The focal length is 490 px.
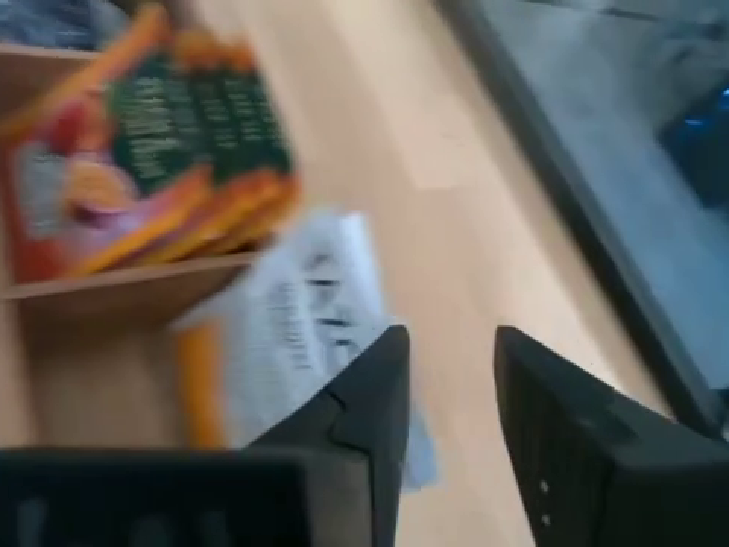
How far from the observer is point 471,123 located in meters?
0.307

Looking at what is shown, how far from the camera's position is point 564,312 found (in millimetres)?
272

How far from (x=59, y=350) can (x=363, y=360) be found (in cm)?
11.9

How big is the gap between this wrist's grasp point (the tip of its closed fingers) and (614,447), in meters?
0.052

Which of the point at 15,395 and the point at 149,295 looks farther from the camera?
the point at 149,295

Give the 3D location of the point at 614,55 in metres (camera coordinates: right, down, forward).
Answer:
(1.282, -1.118, 2.429)

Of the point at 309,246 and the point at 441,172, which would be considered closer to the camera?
the point at 309,246

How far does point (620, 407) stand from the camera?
0.220 ft

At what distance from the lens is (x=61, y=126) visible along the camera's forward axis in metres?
0.149

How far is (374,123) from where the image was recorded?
0.269m

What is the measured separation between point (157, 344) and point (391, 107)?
182 millimetres

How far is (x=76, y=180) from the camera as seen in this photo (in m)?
0.144

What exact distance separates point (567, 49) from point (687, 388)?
233.3 cm

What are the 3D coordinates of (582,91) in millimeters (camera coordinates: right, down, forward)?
(1004, -836, 2194)

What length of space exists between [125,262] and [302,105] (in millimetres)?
143

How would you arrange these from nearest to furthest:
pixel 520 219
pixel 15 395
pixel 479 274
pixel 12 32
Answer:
pixel 15 395 < pixel 12 32 < pixel 479 274 < pixel 520 219

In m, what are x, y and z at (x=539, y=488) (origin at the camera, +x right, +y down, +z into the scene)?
(0.029, 0.035, 0.078)

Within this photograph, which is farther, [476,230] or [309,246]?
[476,230]

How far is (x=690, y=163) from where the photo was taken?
2.293m

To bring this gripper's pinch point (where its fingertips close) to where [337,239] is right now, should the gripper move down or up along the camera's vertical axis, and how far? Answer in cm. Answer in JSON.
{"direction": "up", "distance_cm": 2.6}

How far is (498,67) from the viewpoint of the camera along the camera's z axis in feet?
1.075

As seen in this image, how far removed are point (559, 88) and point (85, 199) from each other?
231.9cm

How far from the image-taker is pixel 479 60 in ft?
1.104

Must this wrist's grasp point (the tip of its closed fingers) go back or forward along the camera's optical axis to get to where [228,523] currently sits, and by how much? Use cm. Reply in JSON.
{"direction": "back", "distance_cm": 7.3}

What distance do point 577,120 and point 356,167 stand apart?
83.70 inches

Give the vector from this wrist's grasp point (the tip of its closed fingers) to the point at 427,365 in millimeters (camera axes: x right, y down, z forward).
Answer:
(11, 23, 110)

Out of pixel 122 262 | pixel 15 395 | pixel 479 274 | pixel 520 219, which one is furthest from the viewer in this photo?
pixel 520 219
